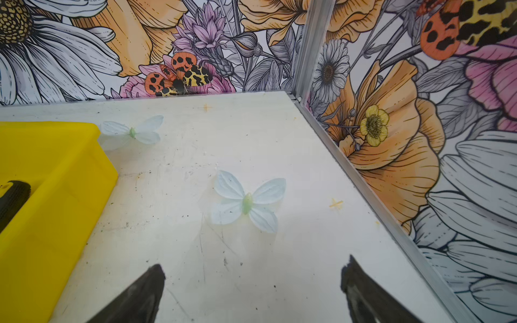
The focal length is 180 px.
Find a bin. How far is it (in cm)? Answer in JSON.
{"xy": [56, 173], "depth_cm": 15.7}
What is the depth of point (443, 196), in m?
0.229
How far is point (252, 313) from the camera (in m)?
0.165
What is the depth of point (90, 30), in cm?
32.4
